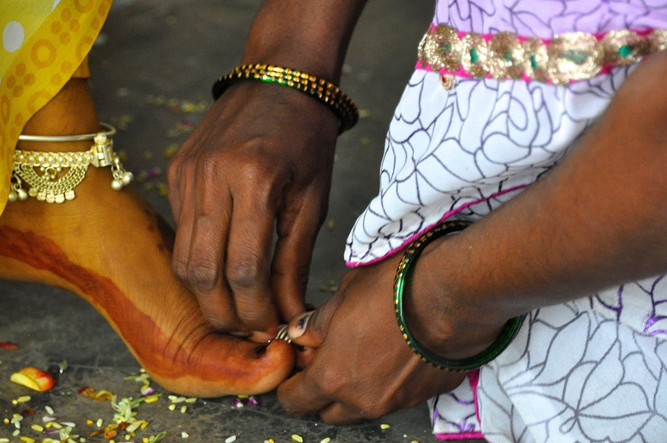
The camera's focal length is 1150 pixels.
<question>What is the Euclidean distance between the beaded bangle seen at (401, 318) and the orange flower piece seen at (33, 379)? Report lengths in inches.</question>
<answer>That's roughly 8.1 inches.</answer>
<question>Identify whichever of the orange flower piece seen at (33, 379) and the beaded bangle seen at (401, 318) lies farther from the camera.</question>
<answer>The orange flower piece is the more distant one.</answer>
<question>Estimate the distance from the camera to the gold bangle seen at (298, 85). Report lengths in inches.</question>
<answer>Depth: 22.0 inches.</answer>
<question>Does pixel (452, 270) fall at a range of less than 10 inches from the camera? (yes/no)</question>
<answer>no</answer>
<question>How much is the distance from pixel (246, 343) to the gold bangle seen at (298, 85)? Report lengths in inches.</question>
<answer>Close to 5.2 inches.</answer>
